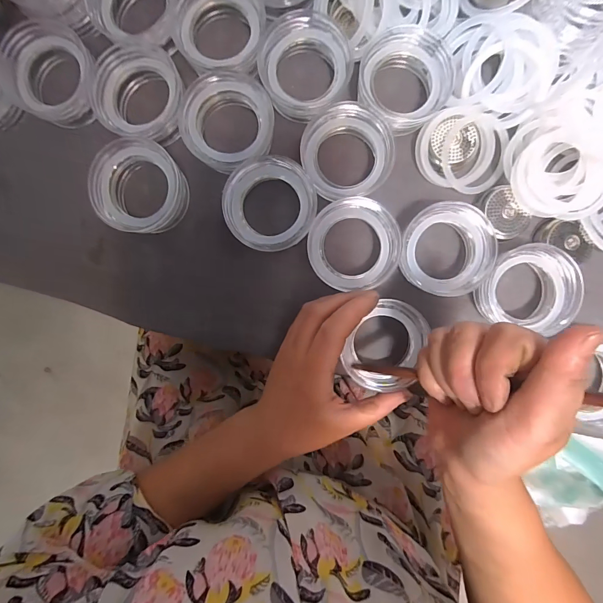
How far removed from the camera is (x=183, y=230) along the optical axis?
298 mm

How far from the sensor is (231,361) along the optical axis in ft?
1.532

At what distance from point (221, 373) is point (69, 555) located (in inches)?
9.02

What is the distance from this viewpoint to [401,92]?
28.7 centimetres

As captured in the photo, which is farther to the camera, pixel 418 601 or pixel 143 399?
pixel 143 399

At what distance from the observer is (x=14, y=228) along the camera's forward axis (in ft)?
1.095

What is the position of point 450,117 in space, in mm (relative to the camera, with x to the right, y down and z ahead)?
(115, -142, 270)

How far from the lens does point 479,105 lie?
26.9cm

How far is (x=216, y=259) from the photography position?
0.305 metres

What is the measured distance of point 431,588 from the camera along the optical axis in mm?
247

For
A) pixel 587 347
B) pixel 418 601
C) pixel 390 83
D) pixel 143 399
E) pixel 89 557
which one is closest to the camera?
pixel 587 347

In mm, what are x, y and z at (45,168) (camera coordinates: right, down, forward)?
(-243, -126, 334)

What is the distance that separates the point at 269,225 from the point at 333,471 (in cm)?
26.1

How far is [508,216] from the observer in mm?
278

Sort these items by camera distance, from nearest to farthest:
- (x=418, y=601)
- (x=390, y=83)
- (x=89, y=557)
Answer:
(x=418, y=601) < (x=89, y=557) < (x=390, y=83)

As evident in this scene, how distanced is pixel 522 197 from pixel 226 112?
0.801 feet

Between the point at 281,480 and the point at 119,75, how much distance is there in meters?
0.340

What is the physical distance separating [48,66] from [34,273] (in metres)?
0.187

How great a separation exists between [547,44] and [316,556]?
0.396m

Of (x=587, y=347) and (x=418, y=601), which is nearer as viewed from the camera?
(x=587, y=347)

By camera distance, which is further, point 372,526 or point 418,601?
point 372,526

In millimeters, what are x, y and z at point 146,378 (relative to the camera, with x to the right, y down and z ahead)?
(-194, 96, 438)

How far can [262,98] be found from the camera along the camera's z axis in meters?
0.262
